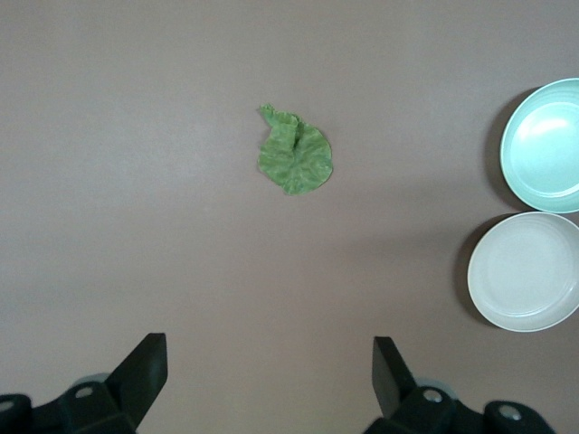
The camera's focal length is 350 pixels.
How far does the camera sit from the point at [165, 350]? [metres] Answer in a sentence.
The camera sees the point at [165, 350] at a depth of 0.153 metres.

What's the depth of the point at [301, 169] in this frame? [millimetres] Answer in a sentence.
In camera coordinates, the point at [301, 169] has a depth of 548 millimetres.

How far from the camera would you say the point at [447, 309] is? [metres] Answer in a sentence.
The distance from the camera to the point at [447, 309] is 0.585 metres.

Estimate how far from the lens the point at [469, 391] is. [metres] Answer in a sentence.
The point at [469, 391] lies at roughly 0.607 metres from the camera.

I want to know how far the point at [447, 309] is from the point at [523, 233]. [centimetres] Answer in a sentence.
The distance separating the point at [447, 309] and the point at [523, 233] is roughly 17.1 centimetres.

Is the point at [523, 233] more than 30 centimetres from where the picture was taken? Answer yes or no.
Yes.

